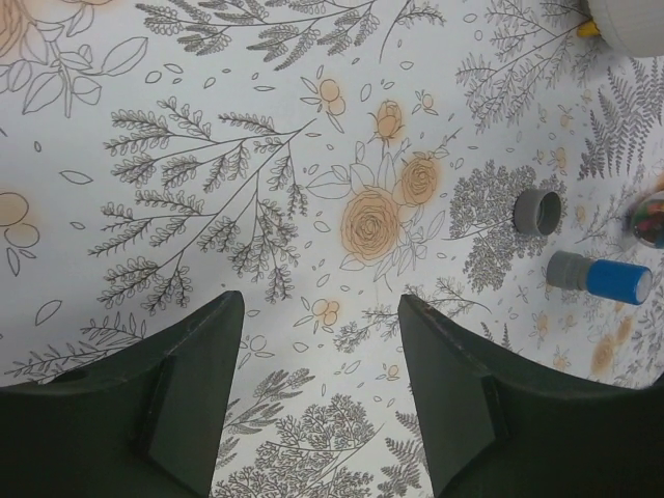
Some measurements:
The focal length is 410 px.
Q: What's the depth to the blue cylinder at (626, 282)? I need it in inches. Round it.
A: 11 in.
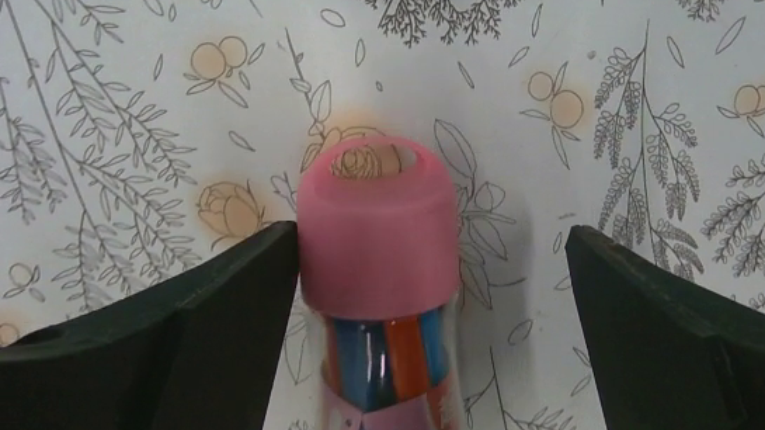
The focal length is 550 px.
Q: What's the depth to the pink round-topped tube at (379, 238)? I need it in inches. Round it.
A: 5 in.
